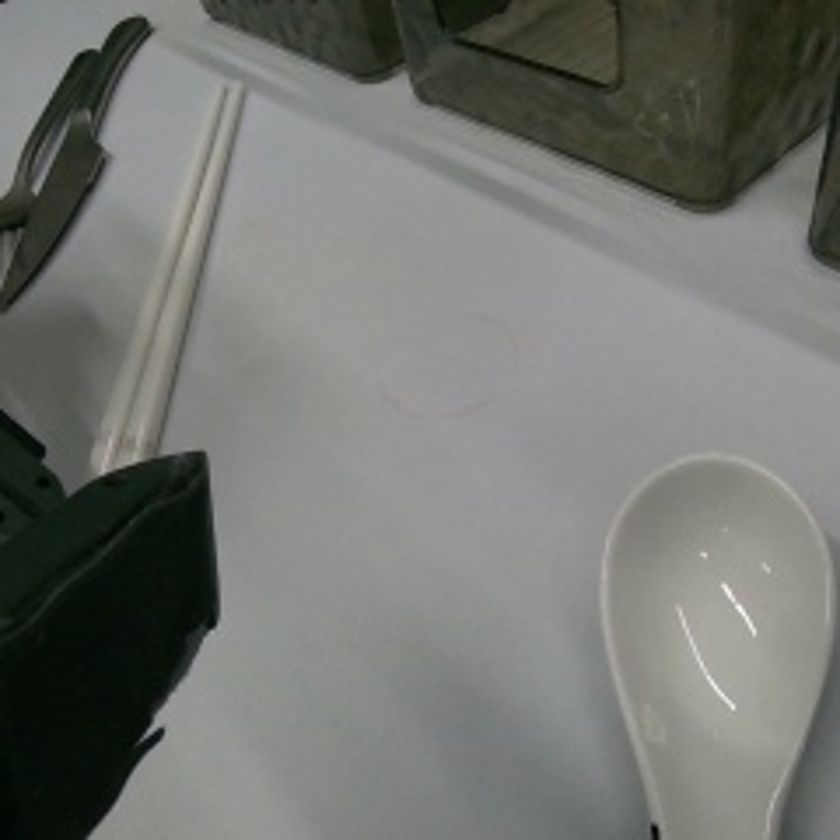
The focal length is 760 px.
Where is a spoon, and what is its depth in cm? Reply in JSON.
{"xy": [722, 631], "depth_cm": 14.8}
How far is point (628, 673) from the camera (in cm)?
13.9
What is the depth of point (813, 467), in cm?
17.1
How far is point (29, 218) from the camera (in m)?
0.293
